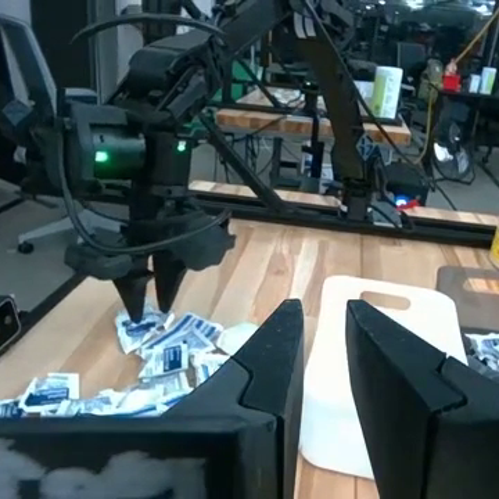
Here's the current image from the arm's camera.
The small white packet located at (51,388) is positioned to the gripper's left.
From where the picture was taken, the small white packet located at (51,388) is about 42.3 cm away.
